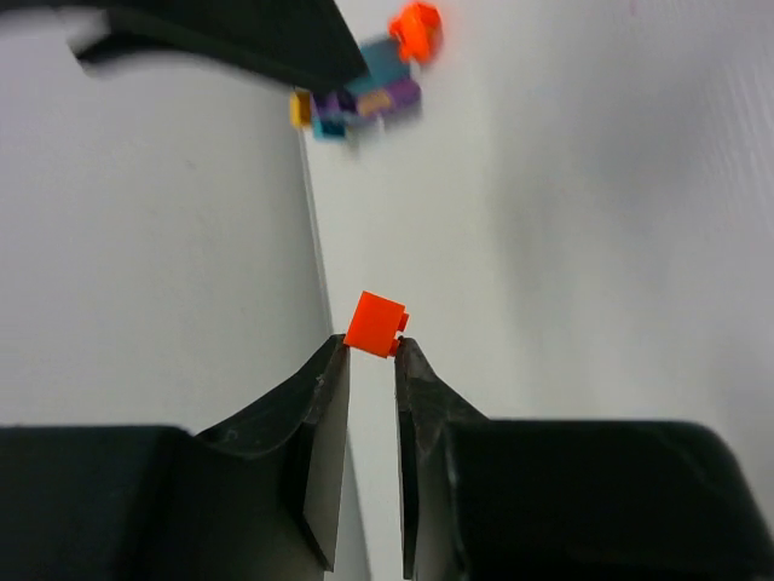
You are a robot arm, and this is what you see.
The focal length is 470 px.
Operator: which of the teal block at <388, 69> and the small orange brick at <380, 317> does the camera see from farther away
Use a full sentence.
Robot: Given the teal block at <388, 69> and the small orange brick at <380, 317>, the farther one from the lens is the teal block.
Operator: how wide would u say the small orange brick at <380, 317> is
Measure in millimeters. Use a full sentence.
Robot: A gripper closing on the small orange brick at <380, 317> needs an opening of about 13 mm.
